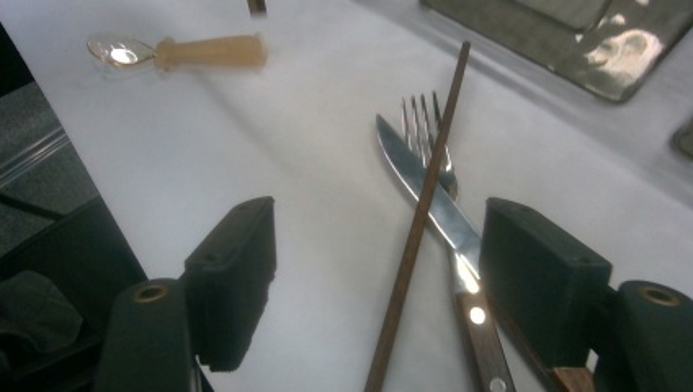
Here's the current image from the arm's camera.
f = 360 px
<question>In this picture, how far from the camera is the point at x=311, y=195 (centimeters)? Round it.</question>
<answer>19 centimeters</answer>
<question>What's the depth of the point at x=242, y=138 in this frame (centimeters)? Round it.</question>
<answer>22 centimeters</answer>
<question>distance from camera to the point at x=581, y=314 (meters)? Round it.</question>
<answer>0.07 meters</answer>
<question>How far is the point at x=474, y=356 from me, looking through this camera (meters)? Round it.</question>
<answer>0.14 meters</answer>
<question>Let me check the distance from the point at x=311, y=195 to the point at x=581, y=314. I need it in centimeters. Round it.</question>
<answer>14 centimeters</answer>
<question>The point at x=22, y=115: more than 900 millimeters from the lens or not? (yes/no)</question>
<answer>yes</answer>
